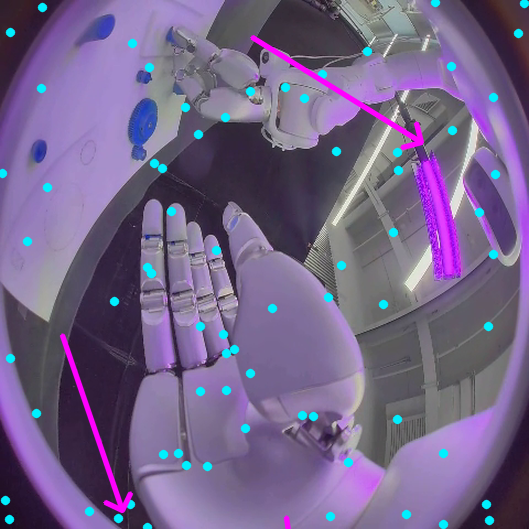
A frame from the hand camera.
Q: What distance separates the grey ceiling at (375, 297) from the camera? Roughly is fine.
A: Somewhere near 6 ft.
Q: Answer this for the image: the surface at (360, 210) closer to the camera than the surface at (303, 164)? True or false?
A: false
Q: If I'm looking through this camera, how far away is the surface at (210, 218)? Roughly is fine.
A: About 3 ft.
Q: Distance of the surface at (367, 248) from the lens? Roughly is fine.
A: That's 7 ft.
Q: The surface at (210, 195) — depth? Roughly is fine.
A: Close to 3 ft.
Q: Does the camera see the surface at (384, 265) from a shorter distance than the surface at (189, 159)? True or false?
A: false
